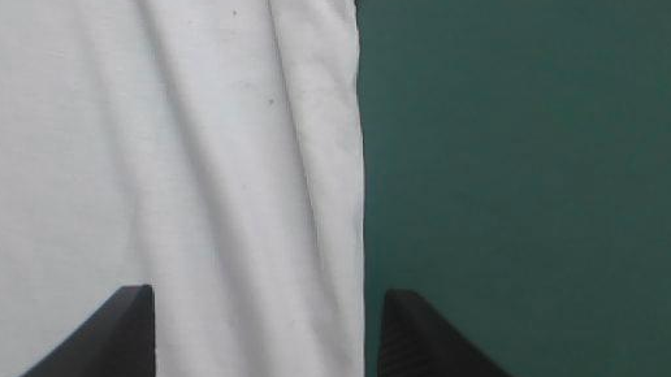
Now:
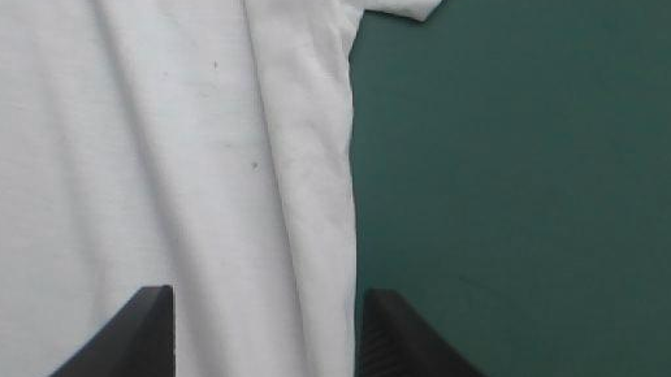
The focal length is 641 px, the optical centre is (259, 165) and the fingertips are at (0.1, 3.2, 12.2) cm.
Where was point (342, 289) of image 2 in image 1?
[351, 205]
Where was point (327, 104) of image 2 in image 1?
[336, 41]
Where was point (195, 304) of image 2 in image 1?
[220, 223]
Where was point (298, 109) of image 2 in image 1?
[309, 47]
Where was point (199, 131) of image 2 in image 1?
[221, 73]
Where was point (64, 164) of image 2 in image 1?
[101, 105]
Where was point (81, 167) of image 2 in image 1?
[116, 107]
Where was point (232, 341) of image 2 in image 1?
[253, 254]
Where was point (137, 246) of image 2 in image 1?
[167, 176]
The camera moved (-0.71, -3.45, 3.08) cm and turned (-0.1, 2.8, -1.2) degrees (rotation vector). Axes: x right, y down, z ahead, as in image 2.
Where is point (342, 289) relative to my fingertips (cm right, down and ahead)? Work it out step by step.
Match in image 1: (351, 205)
Lens distortion: small
Without the rotation = (351, 205) rotated by (0.1, -2.8, 1.2) degrees = (318, 205)
Parallax in y = 205 - 289 = -84 px
Pixels from centre = 205 - 165 = 40 px
Depth = (focal length · move down - pixels from centre · move ahead) / parallax = (641 · (-3.45) - 40 · 3.08) / (-84) = (-2211.45 - 123.2) / (-84) = -2334.65 / (-84) = 27.8 cm
Right of the camera = (x - centre x) · depth / focal length = (342 - 259) · 27.8 / 641 = 3.6 cm
Down from the camera = (y - centre y) · depth / focal length = (289 - 165) · 27.8 / 641 = 5.4 cm
From the fingertips = (right, down, depth) - fingertips = (3.6, 5.4, 27.8) - (0.1, 3.2, 12.2) = (3.5, 2.2, 15.6) cm
Between the fingers? no
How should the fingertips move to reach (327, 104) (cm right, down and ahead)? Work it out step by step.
Match in image 1: (336, 41)
Lens distortion: small
Without the rotation = (336, 41) rotated by (0.1, -2.8, 1.2) degrees = (307, 42)
Parallax in y = 42 - 104 = -62 px
Pixels from centre = 42 - 165 = -123 px
Depth = (focal length · move down - pixels from centre · move ahead) / parallax = (641 · (-3.45) - (-123) · 3.08) / (-62) = (-2211.45 - (-378.84)) / (-62) = -1832.61 / (-62) = 29.6 cm
Right of the camera = (x - centre x) · depth / focal length = (327 - 259) · 29.6 / 641 = 3.1 cm
Down from the camera = (y - centre y) · depth / focal length = (104 - 165) · 29.6 / 641 = -2.8 cm
From the fingertips = (right, down, depth) - fingertips = (3.1, -2.8, 29.6) - (0.1, 3.2, 12.2) = (3.0, -6.0, 17.4) cm
Between the fingers? no
